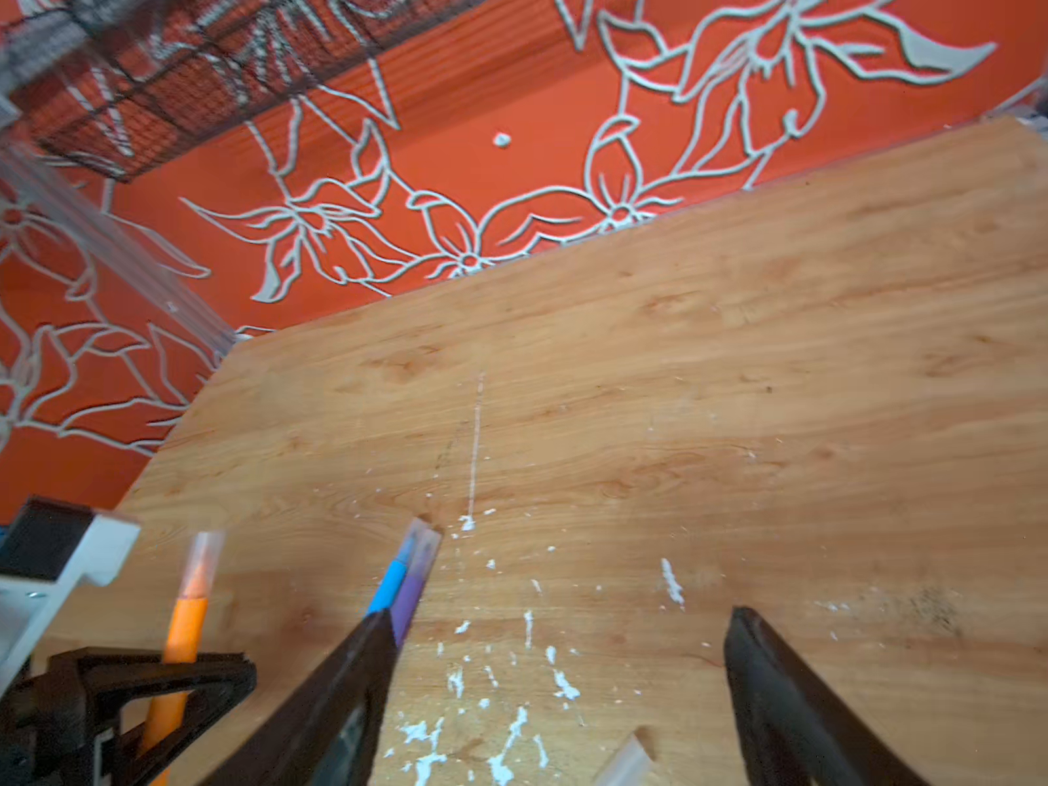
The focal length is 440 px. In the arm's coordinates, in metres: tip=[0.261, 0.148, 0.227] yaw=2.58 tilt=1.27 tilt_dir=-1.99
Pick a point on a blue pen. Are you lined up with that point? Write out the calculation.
Blue pen: at (385, 596)
Where the gripper would land if lowered straight down: (714, 755)
Offset right in the image ≈ -0.225 m
Offset up in the image ≈ 0.100 m
Image right, in the arm's axes = (cos(yaw), sin(yaw)) = (cos(2.58), sin(2.58)) = (-0.846, 0.533)
Image up, in the arm's axes = (-sin(yaw), cos(yaw)) = (-0.533, -0.846)
Move = offset right × image right + offset up × image up = -0.225 × (-0.846, 0.533) + 0.100 × (-0.533, -0.846) = (0.137, -0.205) m
Goal = tip + move = (0.261, 0.148) + (0.137, -0.205) = (0.398, -0.057) m
Length of the move = √(0.137² + (-0.205)²) = 0.247 m
Lined up (within 0.02 m)? 0.247 ≥ 0.02, so no
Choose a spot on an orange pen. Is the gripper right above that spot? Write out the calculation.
Orange pen: at (166, 708)
Where the gripper would land if lowered straight down: (714, 755)
Offset right in the image ≈ -0.271 m
Offset up in the image ≈ 0.020 m
Image right, in the arm's axes = (cos(yaw), sin(yaw)) = (cos(2.58), sin(2.58)) = (-0.846, 0.533)
Image up, in the arm's axes = (-sin(yaw), cos(yaw)) = (-0.533, -0.846)
Move = offset right × image right + offset up × image up = -0.271 × (-0.846, 0.533) + 0.020 × (-0.533, -0.846) = (0.219, -0.161) m
Goal = tip + move = (0.261, 0.148) + (0.219, -0.161) = (0.480, -0.013) m
Length of the move = √(0.219² + (-0.161)²) = 0.272 m
Lined up (within 0.02 m)? 0.272 ≥ 0.02, so no
